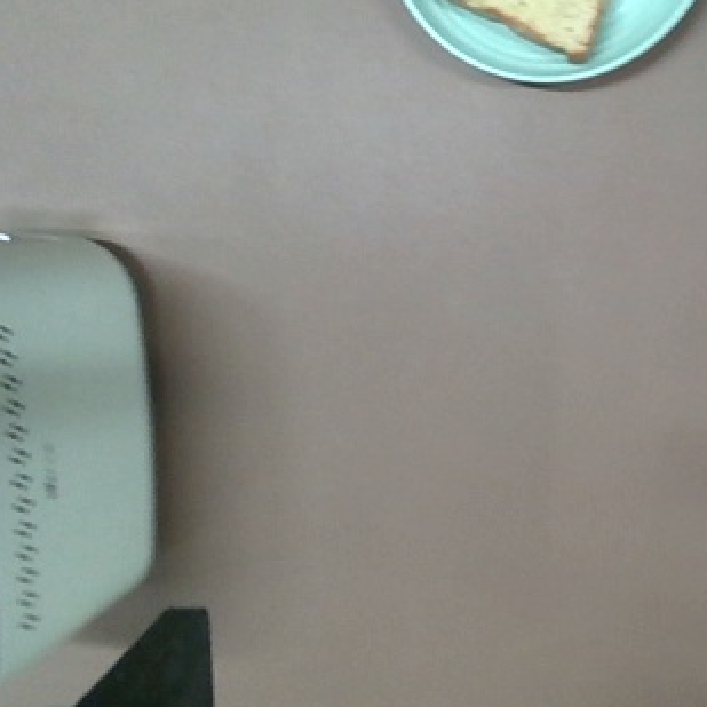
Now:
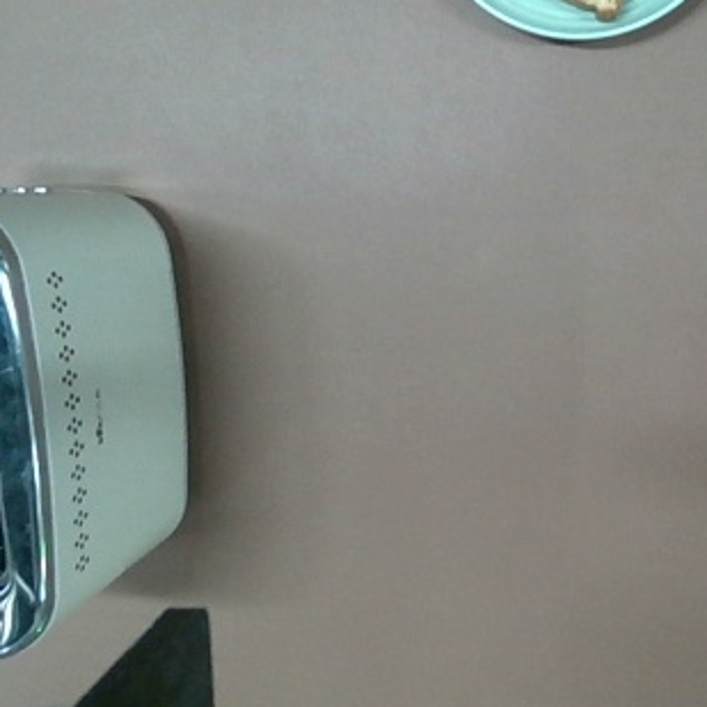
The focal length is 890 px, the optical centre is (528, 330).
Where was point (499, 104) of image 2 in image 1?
[469, 147]
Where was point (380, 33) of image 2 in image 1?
[348, 76]
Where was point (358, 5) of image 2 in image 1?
[325, 48]
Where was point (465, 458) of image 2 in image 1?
[435, 511]
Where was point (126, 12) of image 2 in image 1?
[95, 56]
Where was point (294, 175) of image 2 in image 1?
[261, 219]
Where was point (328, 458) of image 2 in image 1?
[296, 509]
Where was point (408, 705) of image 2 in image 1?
out of view
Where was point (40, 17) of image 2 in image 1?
[10, 61]
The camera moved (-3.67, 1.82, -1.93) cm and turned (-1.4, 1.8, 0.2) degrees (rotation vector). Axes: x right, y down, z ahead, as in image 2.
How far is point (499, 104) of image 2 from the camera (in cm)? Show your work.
Match in image 1: (469, 147)
Lens distortion: small
Corrected for the turn = (469, 147) rotated by (1.4, -1.8, -0.2) degrees = (440, 124)
Disparity in x = 440 − 499 = -59 px
Pixels from centre = 440 − 528 = -88 px
Depth = (focal length × move right − pixels from centre × move ahead) / disparity = (890 × (-3.67) − (-88) × (-1.93)) / (-59) = (-3266.3 − 169.84) / (-59) = -3436.14 / (-59) = 58.2 cm
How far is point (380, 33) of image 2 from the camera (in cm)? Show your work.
Match in image 1: (348, 76)
Lens distortion: small
Corrected for the turn = (348, 76) rotated by (1.4, -1.8, -0.2) degrees = (316, 51)
Disparity in x = 316 − 380 = -64 px
Pixels from centre = 316 − 528 = -212 px
Depth = (focal length × move right − pixels from centre × move ahead) / disparity = (890 × (-3.67) − (-212) × (-1.93)) / (-64) = (-3266.3 − 409.16) / (-64) = -3675.46 / (-64) = 57.4 cm
